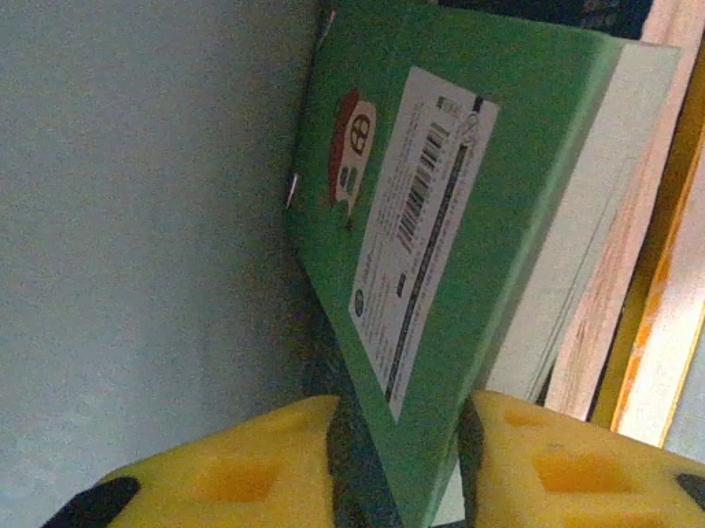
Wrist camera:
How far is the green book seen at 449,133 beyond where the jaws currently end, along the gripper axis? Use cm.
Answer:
3.2 cm or so.
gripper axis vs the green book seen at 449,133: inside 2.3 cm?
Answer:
no
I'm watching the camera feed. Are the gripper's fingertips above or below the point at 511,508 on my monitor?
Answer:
The gripper's fingertips appear above the point at 511,508 in the picture.
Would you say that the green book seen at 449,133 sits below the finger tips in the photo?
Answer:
No.
